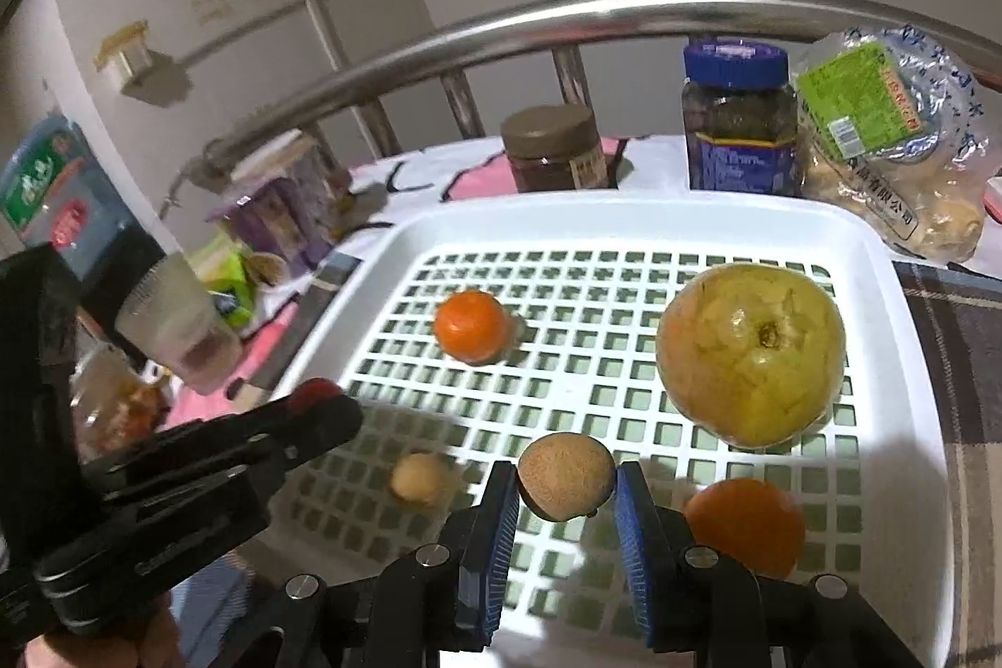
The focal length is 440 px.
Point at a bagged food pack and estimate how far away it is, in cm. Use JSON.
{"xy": [898, 131], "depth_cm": 17.6}
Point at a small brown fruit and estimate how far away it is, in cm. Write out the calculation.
Location: (565, 474)
Edges: (557, 432), (578, 517)
Span in the image = √((578 - 557)² + (517 - 432)²) = 88 px
Actual span ≈ 2.4 cm
Distance = focal length · actual span / span in the image = 440 · 2.4 / 88 = 12.0 cm
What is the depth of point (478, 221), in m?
0.281
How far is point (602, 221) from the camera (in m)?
0.253
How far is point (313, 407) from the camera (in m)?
0.150
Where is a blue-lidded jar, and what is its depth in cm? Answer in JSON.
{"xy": [739, 117], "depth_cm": 19.8}
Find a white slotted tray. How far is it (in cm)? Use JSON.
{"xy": [912, 343], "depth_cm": 14.4}
